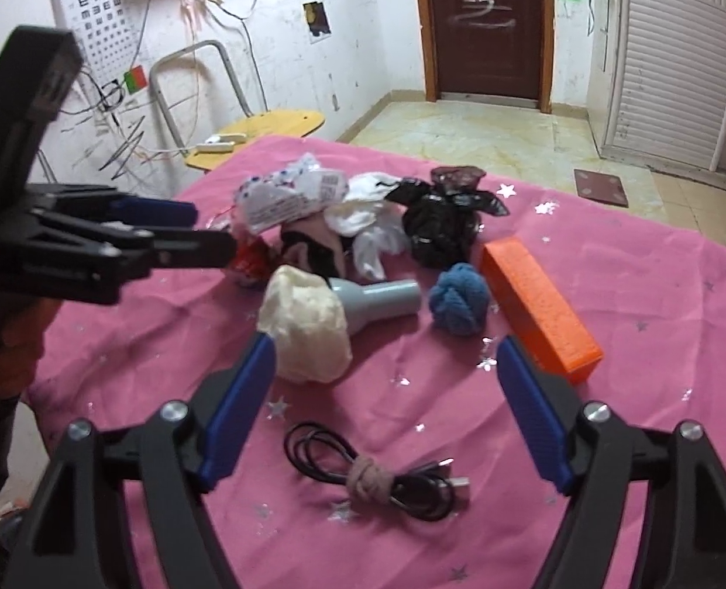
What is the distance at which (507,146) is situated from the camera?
1739 mm

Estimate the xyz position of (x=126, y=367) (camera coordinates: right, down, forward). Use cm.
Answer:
(-16.0, 5.4, 20.3)

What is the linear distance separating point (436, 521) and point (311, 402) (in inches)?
3.35

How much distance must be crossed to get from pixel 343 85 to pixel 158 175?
1.29m

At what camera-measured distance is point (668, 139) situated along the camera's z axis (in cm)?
125.6

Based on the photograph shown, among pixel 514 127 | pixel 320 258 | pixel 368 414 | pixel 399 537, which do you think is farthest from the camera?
pixel 514 127

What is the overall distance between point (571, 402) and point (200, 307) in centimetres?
22.3

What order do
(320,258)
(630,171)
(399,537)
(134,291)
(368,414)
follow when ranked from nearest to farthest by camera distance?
(399,537) → (368,414) → (320,258) → (134,291) → (630,171)

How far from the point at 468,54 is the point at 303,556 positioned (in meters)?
2.63

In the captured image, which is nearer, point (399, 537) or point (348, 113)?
point (399, 537)

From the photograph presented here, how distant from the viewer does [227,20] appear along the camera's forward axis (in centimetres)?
95.7

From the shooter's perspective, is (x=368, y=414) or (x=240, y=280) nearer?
(x=368, y=414)

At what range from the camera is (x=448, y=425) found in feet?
0.52

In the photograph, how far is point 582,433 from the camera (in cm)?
6.9

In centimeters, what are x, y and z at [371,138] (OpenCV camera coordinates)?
(4.6, -93.0, 201.7)

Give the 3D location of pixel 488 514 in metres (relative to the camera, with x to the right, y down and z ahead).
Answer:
(0.051, 0.095, 0.125)

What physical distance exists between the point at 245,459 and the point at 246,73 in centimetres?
141.4

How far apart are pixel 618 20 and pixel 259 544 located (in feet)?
6.55

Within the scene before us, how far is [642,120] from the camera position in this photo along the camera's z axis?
1275 millimetres

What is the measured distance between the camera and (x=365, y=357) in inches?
7.43

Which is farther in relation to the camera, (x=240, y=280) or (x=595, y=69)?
(x=595, y=69)

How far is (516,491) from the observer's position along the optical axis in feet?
0.42

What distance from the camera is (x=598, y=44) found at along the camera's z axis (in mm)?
1331
